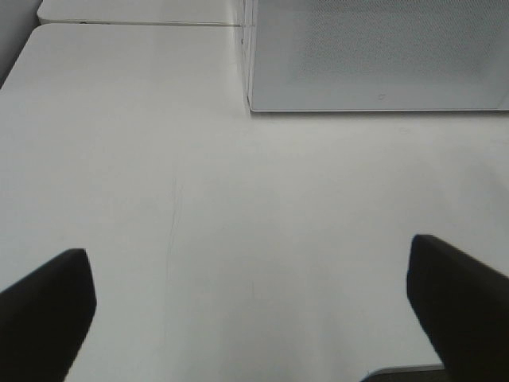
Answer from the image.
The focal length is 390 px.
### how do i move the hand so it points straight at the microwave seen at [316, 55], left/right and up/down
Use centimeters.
Shift 8.3cm to the right and 3.7cm up.

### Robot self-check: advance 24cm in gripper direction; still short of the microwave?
Yes.

